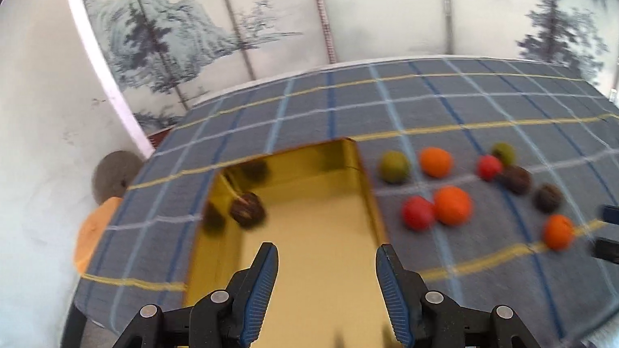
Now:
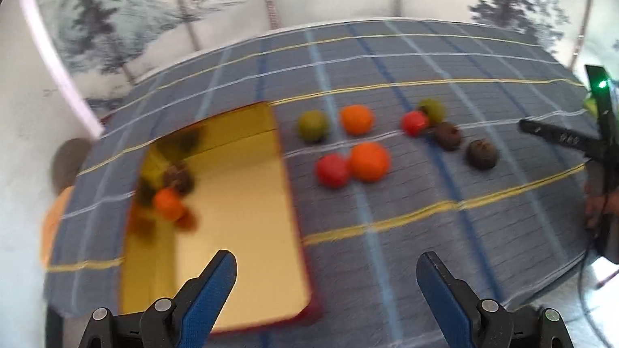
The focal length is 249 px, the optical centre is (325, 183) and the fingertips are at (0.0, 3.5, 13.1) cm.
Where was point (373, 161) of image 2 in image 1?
[457, 206]
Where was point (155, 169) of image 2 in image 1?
[224, 196]
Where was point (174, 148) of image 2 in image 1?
[243, 176]
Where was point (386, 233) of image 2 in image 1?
[467, 276]
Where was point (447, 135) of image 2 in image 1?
[518, 179]
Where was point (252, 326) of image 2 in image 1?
out of view
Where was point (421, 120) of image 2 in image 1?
[495, 165]
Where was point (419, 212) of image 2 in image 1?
[496, 255]
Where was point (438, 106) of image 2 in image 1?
[508, 150]
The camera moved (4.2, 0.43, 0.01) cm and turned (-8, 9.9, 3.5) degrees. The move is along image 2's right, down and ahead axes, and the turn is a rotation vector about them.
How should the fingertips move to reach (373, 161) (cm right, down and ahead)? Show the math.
Same point in image 1: (457, 206)
Lens distortion: too large to triangulate
Depth ≈ 22.8 cm
Right of the camera = (x − centre x) × depth / focal length = (373 − 325) × 22.8 / 249 = 4.4 cm
Down from the camera = (y − centre y) × depth / focal length = (161 − 183) × 22.8 / 249 = -2.0 cm
Offset = (right, down, depth) − fingertips = (4.4, -2.0, 22.8) − (0.0, 3.5, 13.1) = (4.4, -5.5, 9.7) cm
Is that point where the fingertips would close? no
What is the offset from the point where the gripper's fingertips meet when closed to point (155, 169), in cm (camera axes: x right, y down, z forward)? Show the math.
Same point in image 1: (224, 196)
Lens distortion: too large to triangulate
Depth ≈ 26.4 cm
Right of the camera ≈ -21.6 cm
Down from the camera ≈ -1.7 cm
Offset = (right, down, depth) − fingertips = (-21.6, -1.7, 26.4) − (0.0, 3.5, 13.1) = (-21.6, -5.2, 13.3) cm
Is that point where the fingertips would close? no
